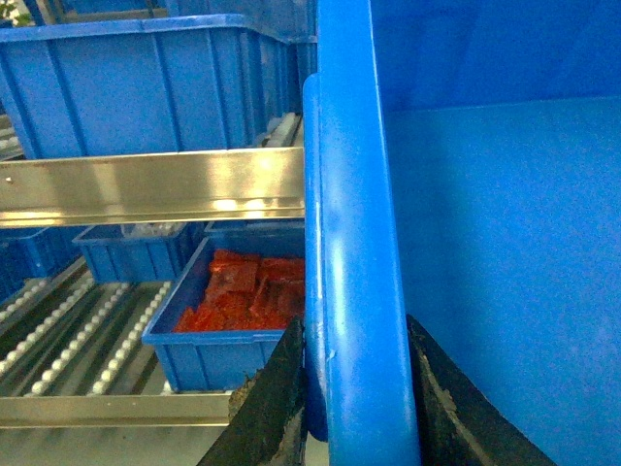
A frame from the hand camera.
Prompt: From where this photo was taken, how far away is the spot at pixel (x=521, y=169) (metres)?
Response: 0.264 m.

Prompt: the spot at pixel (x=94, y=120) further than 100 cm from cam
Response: No.

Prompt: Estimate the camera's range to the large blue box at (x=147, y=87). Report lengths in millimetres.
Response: 468 mm.

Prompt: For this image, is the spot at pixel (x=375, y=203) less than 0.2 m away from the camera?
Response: Yes.

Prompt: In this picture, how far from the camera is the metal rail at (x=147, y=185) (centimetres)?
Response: 52.3 cm.

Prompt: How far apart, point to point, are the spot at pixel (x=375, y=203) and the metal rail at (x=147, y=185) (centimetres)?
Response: 50.7 cm.

